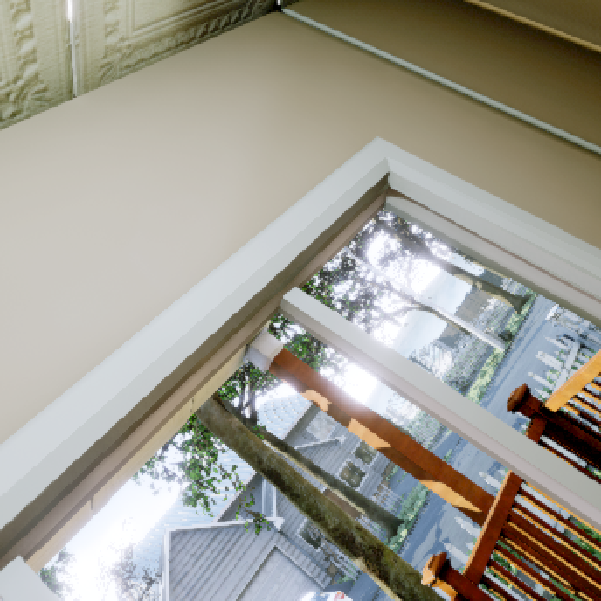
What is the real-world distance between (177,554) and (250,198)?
2353cm

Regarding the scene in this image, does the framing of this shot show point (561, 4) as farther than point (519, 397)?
No

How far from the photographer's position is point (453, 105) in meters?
1.88

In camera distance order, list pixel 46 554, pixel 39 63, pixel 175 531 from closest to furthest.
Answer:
pixel 39 63, pixel 46 554, pixel 175 531

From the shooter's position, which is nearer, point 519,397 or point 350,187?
point 350,187

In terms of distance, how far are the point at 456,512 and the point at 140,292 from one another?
1484 centimetres

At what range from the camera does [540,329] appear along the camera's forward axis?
2049 centimetres

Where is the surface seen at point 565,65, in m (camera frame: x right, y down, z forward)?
(0.99, -0.91, 2.28)

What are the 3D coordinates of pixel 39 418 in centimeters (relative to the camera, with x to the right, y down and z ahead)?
(-42, 19, 86)

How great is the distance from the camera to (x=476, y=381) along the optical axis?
1066 inches

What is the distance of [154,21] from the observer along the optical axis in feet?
5.16

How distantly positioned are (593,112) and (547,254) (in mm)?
873

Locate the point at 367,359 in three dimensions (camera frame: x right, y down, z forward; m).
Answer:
(0.13, 0.12, 1.19)

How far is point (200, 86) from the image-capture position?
5.38ft

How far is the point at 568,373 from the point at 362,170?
8407mm

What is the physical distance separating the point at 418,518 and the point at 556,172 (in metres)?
19.1

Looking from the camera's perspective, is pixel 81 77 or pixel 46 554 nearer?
pixel 81 77

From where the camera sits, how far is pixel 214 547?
2254cm

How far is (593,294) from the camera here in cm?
145

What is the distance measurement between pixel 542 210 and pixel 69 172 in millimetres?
1230

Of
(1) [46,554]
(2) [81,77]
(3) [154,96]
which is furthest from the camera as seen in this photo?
(1) [46,554]

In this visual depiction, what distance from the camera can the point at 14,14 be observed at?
45.9 inches

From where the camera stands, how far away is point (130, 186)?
1.28 metres
